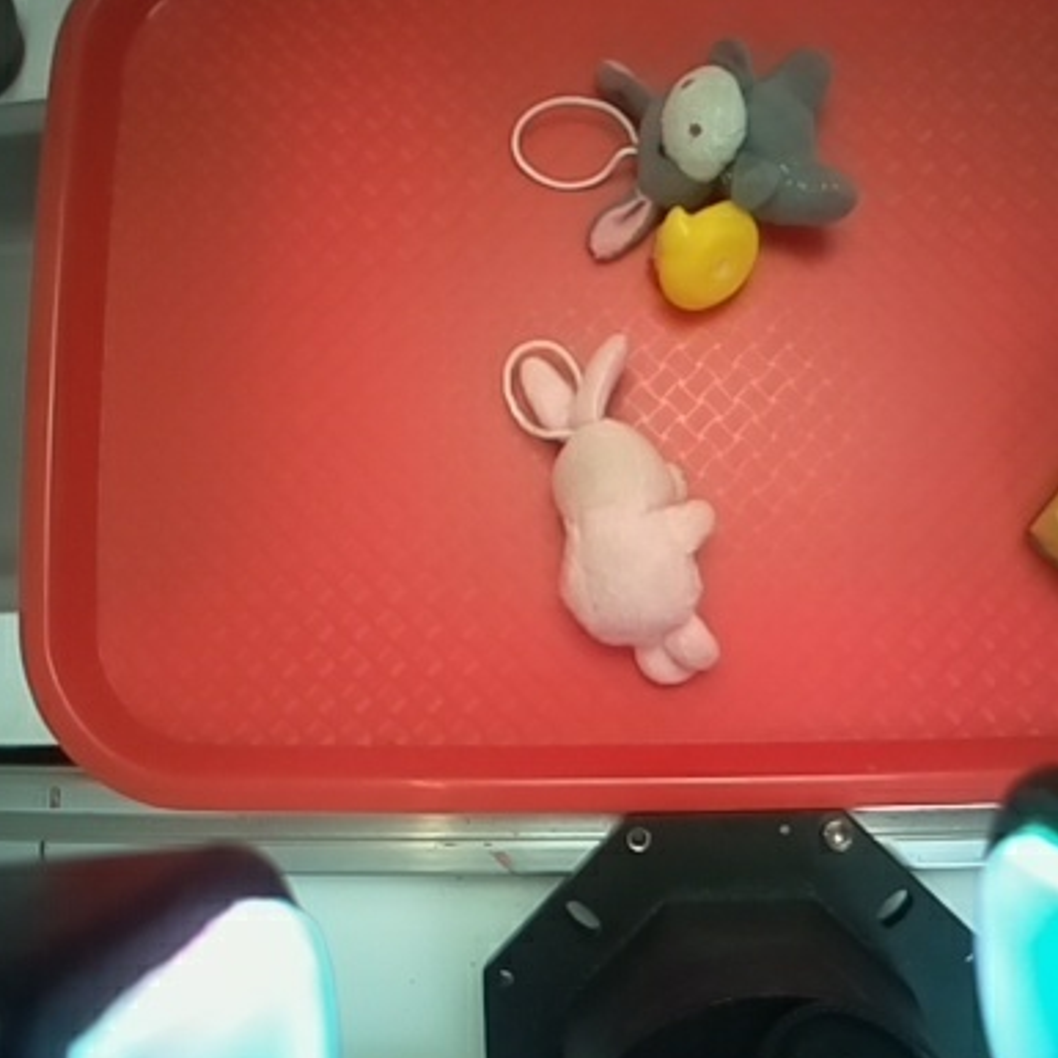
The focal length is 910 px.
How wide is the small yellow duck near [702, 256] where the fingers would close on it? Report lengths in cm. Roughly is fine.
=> About 3 centimeters across.
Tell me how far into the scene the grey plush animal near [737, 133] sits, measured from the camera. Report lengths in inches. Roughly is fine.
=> I'd estimate 10 inches.
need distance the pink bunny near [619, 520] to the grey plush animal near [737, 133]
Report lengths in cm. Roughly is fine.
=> approx 12 centimeters
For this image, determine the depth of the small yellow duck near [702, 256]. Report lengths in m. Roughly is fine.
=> It's roughly 0.26 meters from the lens.
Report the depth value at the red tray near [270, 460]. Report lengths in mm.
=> I'd estimate 282 millimeters.
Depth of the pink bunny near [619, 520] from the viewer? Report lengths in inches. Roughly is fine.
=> 10 inches from the camera.
